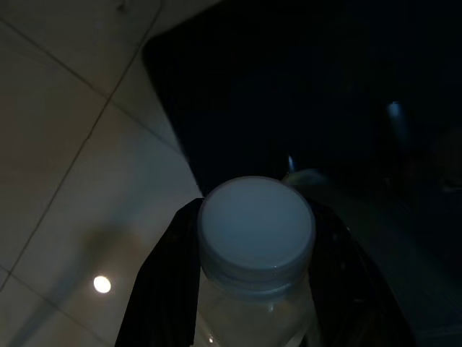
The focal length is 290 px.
the white cap near [255, 230] breadth (centimetres): 3.3
